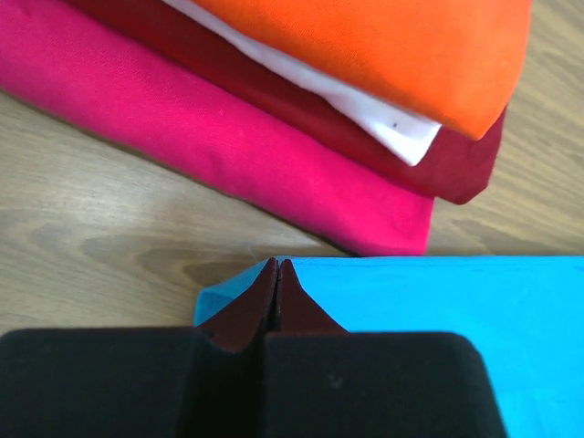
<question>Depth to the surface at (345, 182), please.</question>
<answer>approx. 0.188 m</answer>
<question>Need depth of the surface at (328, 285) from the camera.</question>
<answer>approx. 0.213 m</answer>
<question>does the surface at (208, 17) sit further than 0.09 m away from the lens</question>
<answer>yes</answer>
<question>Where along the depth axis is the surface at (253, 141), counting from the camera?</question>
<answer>approx. 0.169 m</answer>
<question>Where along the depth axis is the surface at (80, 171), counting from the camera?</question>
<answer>approx. 0.172 m</answer>
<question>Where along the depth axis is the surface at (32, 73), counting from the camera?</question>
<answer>approx. 0.143 m</answer>
